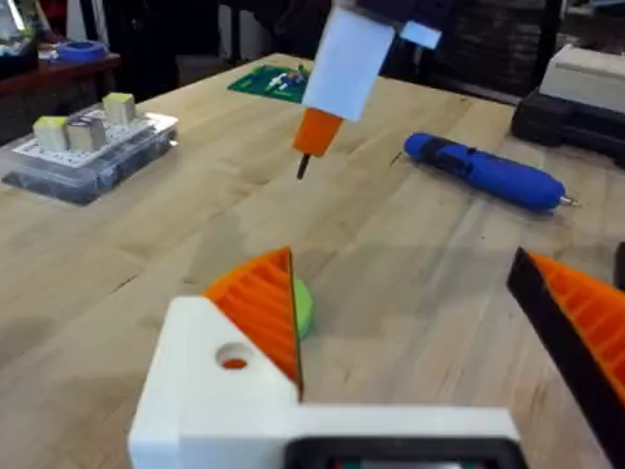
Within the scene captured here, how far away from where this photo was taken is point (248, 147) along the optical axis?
2.164 ft

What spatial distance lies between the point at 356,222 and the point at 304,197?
2.91 inches

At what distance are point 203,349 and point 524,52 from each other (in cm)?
202.5

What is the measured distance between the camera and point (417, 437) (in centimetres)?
8.6

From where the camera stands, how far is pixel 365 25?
233mm

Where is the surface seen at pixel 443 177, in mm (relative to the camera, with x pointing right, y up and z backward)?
(171, 74, -629)

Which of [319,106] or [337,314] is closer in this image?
[319,106]

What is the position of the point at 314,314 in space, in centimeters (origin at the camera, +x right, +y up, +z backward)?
(0.1, -6.9, -40.6)

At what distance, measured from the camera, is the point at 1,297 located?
393 mm

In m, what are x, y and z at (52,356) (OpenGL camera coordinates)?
(-0.195, -0.092, -0.348)

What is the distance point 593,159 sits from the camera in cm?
71.0

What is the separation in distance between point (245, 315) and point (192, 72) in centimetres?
255.4

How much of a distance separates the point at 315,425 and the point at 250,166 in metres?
0.548

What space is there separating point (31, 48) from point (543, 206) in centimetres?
134.2

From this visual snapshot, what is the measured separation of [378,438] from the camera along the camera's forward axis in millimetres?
86

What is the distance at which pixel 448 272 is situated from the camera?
46.6cm

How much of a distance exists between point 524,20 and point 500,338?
174.1 centimetres

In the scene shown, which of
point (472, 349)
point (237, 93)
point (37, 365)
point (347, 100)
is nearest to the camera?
point (347, 100)

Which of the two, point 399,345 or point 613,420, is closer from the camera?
point 613,420

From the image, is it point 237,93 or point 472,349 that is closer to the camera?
point 472,349

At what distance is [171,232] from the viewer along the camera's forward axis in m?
0.486

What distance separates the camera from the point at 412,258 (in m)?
0.482

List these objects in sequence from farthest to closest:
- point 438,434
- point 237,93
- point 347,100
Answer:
1. point 237,93
2. point 347,100
3. point 438,434
